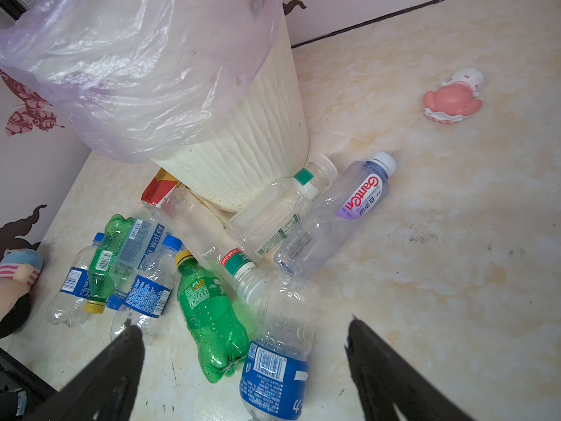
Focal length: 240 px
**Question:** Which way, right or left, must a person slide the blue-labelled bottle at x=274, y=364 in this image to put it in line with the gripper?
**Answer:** Left

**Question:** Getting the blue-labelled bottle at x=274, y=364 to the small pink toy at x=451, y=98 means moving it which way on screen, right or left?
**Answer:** Right

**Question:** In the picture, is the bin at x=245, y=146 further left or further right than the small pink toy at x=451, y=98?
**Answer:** Left

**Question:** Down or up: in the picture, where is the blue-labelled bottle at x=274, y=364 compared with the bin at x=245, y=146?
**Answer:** Down

